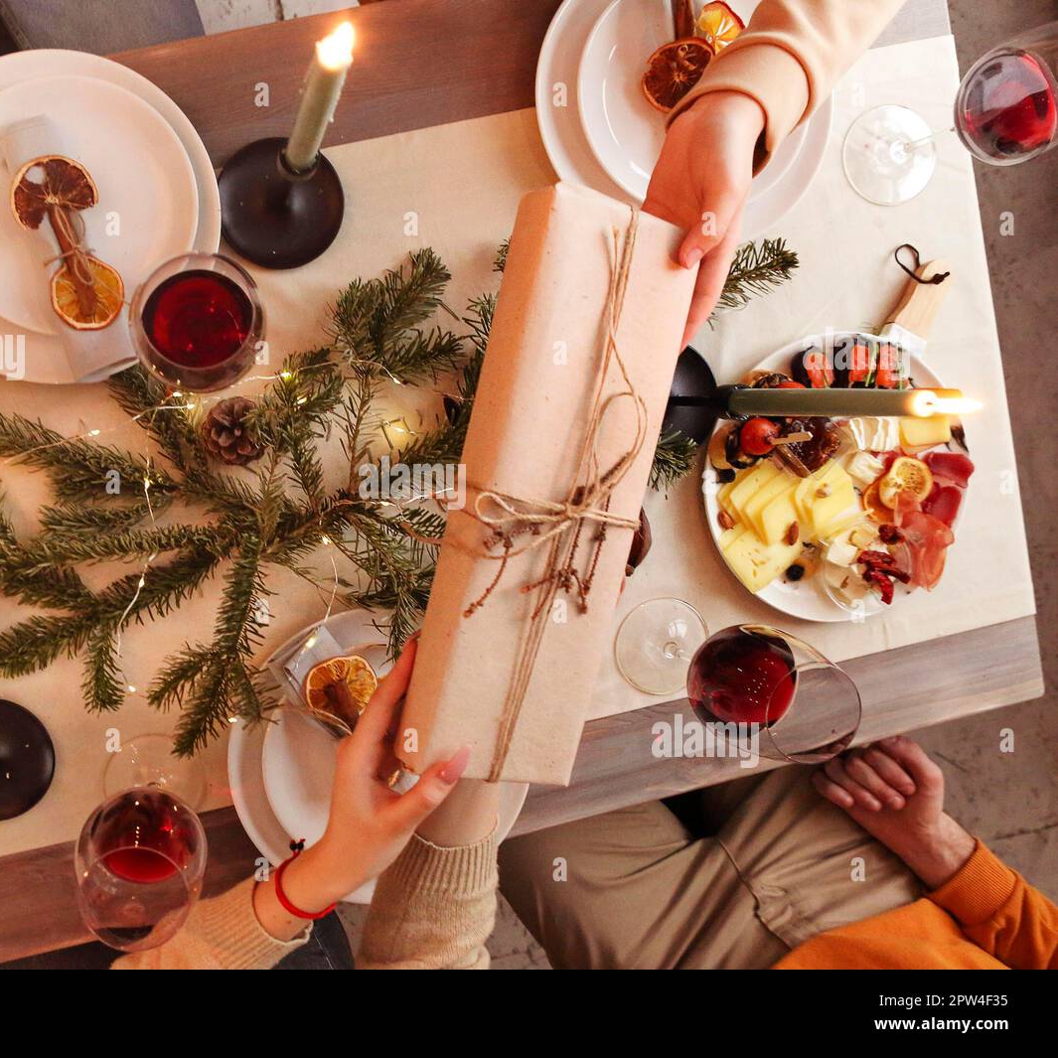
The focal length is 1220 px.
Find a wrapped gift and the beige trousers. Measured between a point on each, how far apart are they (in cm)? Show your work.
Wrapped gift: at (549, 489), depth ≈ 78.5 cm
Beige trousers: at (700, 881), depth ≈ 125.0 cm
Gap across the image ≈ 43.9 cm
Depth gap = 125.0 - 78.5 = 46.5 cm
Distance = √(gap across the image² + depth gap²) = √(43.9² + 46.5²) = 63.9 cm
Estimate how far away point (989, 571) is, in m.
1.091
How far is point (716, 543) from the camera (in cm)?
103.3
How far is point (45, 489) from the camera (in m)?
0.998
